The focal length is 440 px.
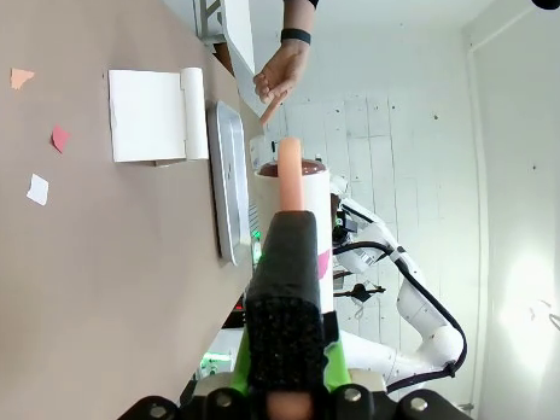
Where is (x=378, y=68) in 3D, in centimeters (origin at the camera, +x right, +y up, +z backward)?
(91.4, 129.6, -383.0)

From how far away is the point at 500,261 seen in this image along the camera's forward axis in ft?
11.060

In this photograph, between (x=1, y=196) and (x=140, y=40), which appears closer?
(x=1, y=196)

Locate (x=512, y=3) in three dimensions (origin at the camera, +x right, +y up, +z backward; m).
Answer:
(1.703, 1.481, -2.628)

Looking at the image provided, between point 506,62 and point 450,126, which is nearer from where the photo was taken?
point 506,62

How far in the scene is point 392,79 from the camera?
3.820 m

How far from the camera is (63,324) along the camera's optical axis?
322mm

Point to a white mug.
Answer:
(295, 209)

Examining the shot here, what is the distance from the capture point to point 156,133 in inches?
18.37

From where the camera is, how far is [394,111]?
3846 mm

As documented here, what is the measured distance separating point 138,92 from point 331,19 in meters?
3.687

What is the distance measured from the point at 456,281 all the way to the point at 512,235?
85.0 centimetres

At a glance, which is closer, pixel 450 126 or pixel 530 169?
pixel 530 169

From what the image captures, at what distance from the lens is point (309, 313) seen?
0.350ft

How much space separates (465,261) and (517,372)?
3.838ft

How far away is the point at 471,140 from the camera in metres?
3.732

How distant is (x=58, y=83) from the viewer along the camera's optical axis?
1.100ft

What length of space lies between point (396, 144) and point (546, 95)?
158.6 cm
